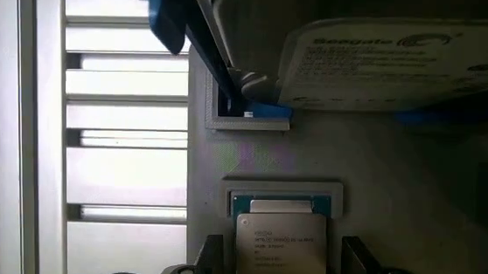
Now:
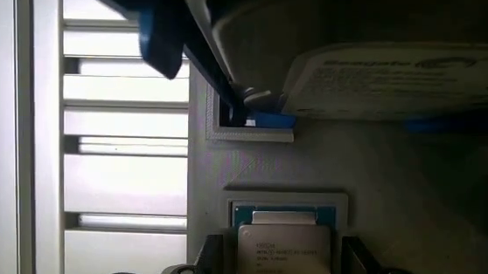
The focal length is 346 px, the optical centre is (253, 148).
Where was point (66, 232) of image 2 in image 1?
[68, 224]
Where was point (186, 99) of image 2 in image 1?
[186, 93]
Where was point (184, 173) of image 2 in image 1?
[184, 164]
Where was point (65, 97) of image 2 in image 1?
[67, 91]
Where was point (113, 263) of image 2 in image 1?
[115, 253]
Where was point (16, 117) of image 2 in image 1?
[19, 111]
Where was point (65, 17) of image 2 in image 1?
[67, 13]
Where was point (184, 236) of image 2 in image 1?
[184, 226]
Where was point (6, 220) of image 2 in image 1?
[10, 212]
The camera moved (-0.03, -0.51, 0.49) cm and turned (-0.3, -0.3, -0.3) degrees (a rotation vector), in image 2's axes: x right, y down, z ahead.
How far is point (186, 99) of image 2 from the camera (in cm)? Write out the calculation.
Same point in image 1: (186, 93)
Lens distortion: small
With the camera's turn undone = (186, 93) rotated by (0.3, 0.3, 0.3) degrees = (188, 91)
Shift in y = 91 - 99 = -8 px, too small to triangulate
Depth ≈ 17.2 cm
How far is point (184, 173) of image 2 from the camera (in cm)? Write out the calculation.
Same point in image 1: (184, 164)
Lens distortion: small
With the camera's turn undone = (184, 164) rotated by (0.3, 0.3, 0.3) degrees = (186, 162)
Shift in y = 162 - 173 = -11 px
Pixels from centre = 162 - 148 = 14 px
Depth = (focal length * move down - pixels from centre * move ahead) / shift = (346 * (-0.51) - 14 * 0.49) / (-11) = (-176.46 - 6.86) / (-11) = -183.32 / (-11) = 16.7 cm
